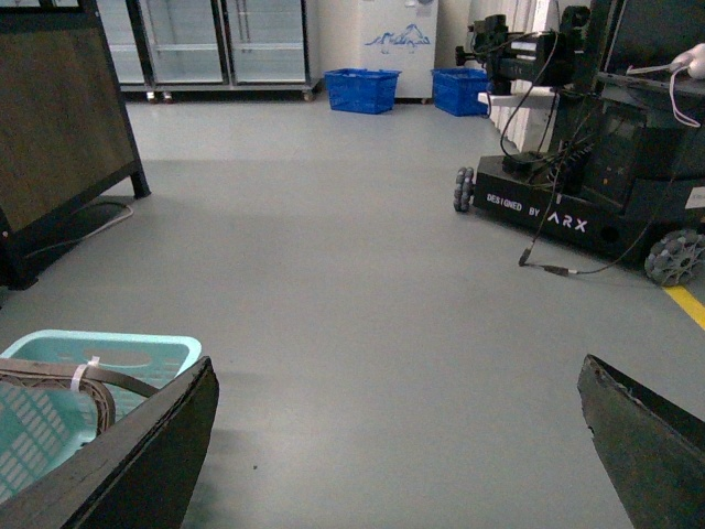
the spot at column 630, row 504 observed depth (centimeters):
8.4
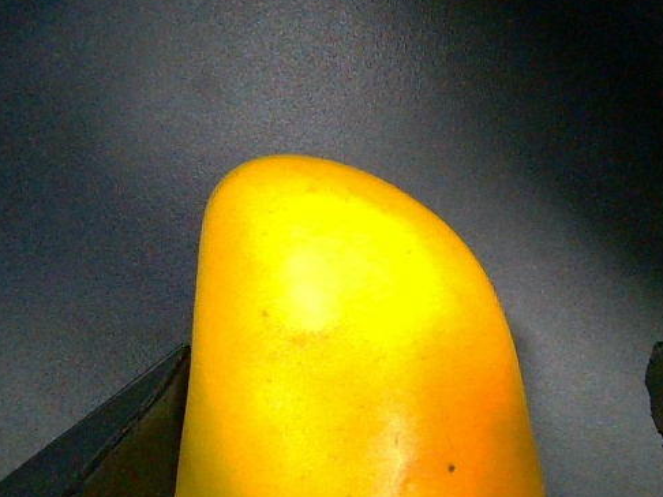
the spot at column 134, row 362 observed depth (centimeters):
13.0
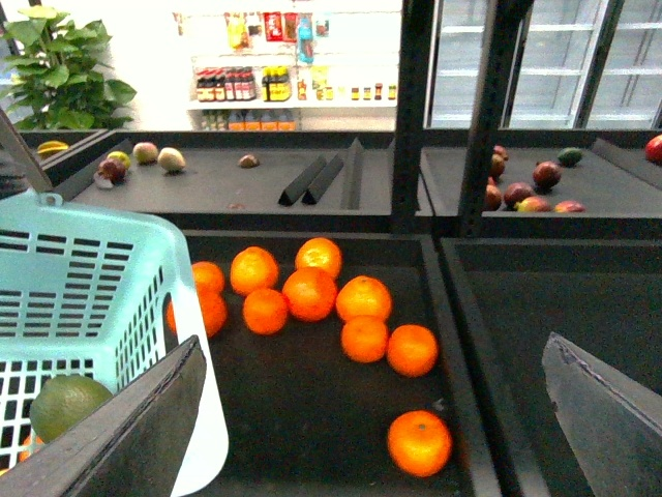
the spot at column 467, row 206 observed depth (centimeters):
84.8
